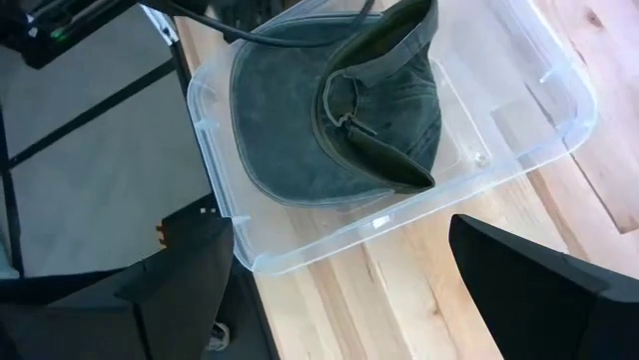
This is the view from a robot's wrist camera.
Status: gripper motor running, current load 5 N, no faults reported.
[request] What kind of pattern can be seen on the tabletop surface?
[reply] Light wood grain
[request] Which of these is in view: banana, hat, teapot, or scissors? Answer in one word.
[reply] Hat
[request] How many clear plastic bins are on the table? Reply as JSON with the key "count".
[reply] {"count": 1}
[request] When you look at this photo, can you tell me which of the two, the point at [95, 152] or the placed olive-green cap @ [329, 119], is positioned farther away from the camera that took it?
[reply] the point at [95, 152]
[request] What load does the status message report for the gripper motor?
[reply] The reported load is 5 N.
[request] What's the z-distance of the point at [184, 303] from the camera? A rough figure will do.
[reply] 0.07 m
